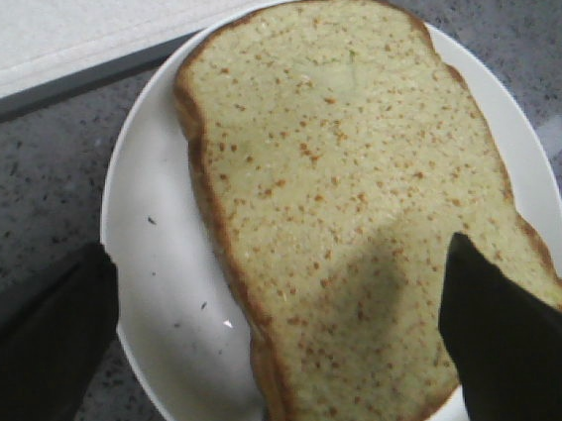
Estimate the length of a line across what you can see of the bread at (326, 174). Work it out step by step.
Physical size ~ 13.6 cm
Edges: (247, 16), (442, 403)
Size in the image = sqrt((442 - 247)**2 + (403 - 16)**2) = 433 px
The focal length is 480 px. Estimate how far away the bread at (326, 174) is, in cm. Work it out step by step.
Depth = focal length * physical size / size in the image = 480 * 13.6 / 433 = 15.1 cm
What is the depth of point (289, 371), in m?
0.14
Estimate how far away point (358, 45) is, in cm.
16.8
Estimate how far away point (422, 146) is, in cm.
16.7
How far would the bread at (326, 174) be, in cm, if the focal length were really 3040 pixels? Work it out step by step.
Depth = focal length * physical size / size in the image = 3040 * 13.6 / 433 = 95.5 cm
